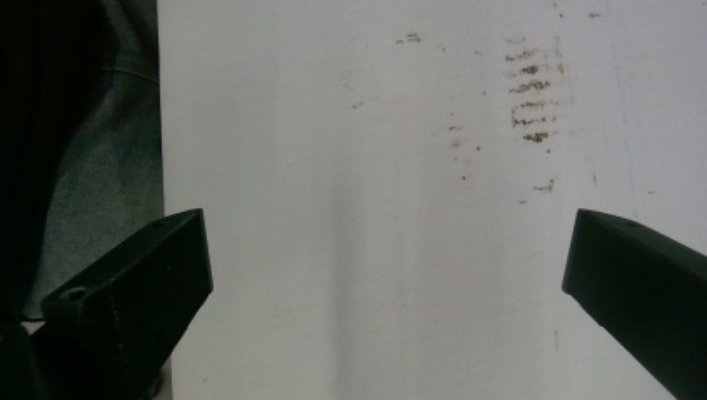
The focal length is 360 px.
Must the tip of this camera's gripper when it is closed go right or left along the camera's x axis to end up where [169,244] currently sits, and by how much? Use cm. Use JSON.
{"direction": "left", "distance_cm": 4.8}

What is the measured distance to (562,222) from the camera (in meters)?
0.230

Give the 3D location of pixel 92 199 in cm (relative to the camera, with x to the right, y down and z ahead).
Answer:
(-20.7, 0.0, 28.7)

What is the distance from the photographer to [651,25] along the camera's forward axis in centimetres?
24.3

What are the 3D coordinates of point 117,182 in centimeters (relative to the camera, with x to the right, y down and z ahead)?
(-19.3, -1.4, 29.5)

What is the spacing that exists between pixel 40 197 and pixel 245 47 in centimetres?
20.1

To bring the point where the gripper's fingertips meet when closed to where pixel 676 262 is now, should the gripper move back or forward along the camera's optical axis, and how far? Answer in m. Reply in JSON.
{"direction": "back", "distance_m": 0.045}

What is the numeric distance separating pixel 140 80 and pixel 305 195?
0.719 ft

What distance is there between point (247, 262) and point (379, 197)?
89 mm

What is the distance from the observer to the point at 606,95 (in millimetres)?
238

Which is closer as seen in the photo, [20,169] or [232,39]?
[232,39]

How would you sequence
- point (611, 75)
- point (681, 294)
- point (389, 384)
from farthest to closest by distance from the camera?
point (611, 75) → point (389, 384) → point (681, 294)

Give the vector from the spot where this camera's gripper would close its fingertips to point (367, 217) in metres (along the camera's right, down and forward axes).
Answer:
(0.000, 0.004, 0.111)

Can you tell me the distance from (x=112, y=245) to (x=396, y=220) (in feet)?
0.742

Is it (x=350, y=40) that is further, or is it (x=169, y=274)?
(x=350, y=40)

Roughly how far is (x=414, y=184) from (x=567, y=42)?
0.465ft

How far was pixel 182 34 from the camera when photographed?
226 mm

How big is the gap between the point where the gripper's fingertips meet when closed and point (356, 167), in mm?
116

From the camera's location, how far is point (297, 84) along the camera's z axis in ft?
0.745

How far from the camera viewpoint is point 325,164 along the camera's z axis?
22.4 cm

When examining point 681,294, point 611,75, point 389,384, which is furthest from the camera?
point 611,75

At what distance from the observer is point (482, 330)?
22.2 cm

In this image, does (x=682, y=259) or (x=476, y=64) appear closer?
(x=682, y=259)

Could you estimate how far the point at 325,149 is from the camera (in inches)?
8.86

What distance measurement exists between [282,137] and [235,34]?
7.3 centimetres

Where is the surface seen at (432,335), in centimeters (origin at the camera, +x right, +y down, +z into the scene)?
(4.9, 8.3, 22.0)

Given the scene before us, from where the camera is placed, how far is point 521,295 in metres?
0.225
